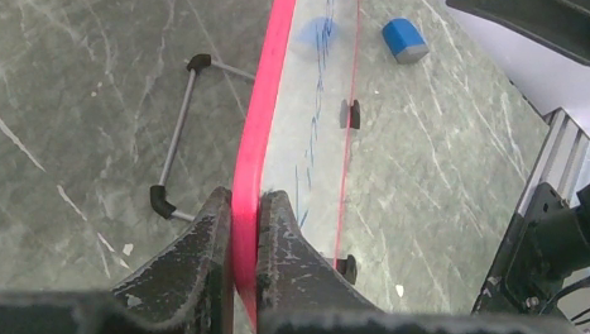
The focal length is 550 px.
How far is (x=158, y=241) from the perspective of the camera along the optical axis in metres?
0.386

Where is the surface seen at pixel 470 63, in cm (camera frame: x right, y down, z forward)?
(23.9, -14.1, 74.3)

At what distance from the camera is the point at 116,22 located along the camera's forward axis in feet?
1.459

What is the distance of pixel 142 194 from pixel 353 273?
0.569ft

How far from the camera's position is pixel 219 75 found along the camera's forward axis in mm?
483

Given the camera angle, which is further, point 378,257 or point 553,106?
point 553,106

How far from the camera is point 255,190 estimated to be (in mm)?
125

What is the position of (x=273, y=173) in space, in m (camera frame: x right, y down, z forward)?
(-0.006, 0.002, 0.151)

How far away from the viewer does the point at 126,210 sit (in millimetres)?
382

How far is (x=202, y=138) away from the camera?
44.4 cm

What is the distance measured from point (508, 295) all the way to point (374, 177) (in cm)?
18.2

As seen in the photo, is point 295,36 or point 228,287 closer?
point 228,287

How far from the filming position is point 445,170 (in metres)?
0.605

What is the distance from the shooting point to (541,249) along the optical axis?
601 millimetres

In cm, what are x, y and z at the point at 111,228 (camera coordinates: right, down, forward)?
(-12.5, 4.2, 37.0)

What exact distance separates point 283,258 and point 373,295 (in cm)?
39.5

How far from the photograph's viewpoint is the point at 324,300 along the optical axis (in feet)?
0.256

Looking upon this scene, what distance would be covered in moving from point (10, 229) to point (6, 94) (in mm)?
98

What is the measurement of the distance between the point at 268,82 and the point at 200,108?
32.4cm

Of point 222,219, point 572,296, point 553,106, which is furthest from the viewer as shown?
point 553,106

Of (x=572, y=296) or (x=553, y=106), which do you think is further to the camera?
(x=553, y=106)

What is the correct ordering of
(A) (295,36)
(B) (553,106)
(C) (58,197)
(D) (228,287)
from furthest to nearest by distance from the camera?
(B) (553,106) > (C) (58,197) > (A) (295,36) > (D) (228,287)

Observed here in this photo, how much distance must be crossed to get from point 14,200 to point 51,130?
0.057 metres
